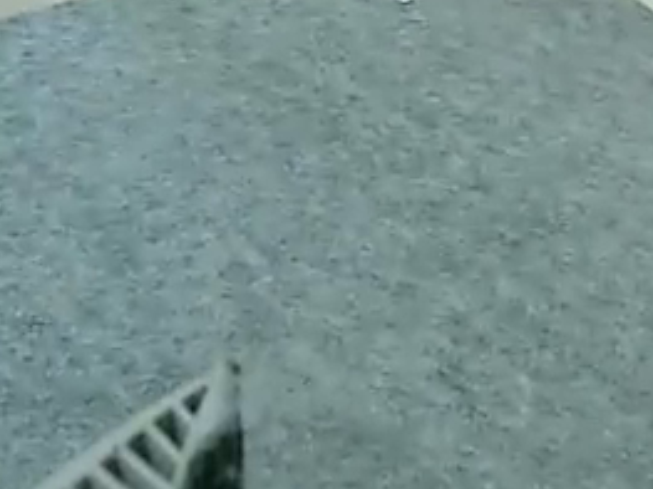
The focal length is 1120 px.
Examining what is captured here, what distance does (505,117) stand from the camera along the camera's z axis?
0.455 meters

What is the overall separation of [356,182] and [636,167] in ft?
0.370

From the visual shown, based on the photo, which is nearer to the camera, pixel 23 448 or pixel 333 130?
pixel 23 448

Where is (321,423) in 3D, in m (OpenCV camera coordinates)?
(-0.001, 0.051, 0.324)

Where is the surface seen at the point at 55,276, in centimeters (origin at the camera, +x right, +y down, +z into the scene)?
(-8.7, 1.0, 36.3)

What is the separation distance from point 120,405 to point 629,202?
206 millimetres

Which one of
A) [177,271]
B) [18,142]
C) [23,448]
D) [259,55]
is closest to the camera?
[23,448]

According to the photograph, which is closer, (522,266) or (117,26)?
(522,266)

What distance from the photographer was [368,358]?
0.345m

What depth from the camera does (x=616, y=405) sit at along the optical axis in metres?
0.338

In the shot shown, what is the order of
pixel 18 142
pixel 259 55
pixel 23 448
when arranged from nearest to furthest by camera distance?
pixel 23 448 → pixel 18 142 → pixel 259 55

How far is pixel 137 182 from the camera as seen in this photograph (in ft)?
1.329

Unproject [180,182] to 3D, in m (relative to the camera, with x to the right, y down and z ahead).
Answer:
(-0.053, -0.023, 0.407)

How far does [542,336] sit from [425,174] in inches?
3.52

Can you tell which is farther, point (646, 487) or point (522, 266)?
point (522, 266)

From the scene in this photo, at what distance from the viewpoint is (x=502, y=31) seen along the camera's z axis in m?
0.510

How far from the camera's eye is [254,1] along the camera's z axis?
51.6 centimetres

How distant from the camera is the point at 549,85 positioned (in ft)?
1.566

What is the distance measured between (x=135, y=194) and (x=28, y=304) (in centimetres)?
6.3

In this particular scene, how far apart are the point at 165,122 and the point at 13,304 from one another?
11.1 cm

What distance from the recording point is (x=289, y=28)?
0.498 metres

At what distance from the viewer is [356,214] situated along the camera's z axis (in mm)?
399

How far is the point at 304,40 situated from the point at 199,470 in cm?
40.0
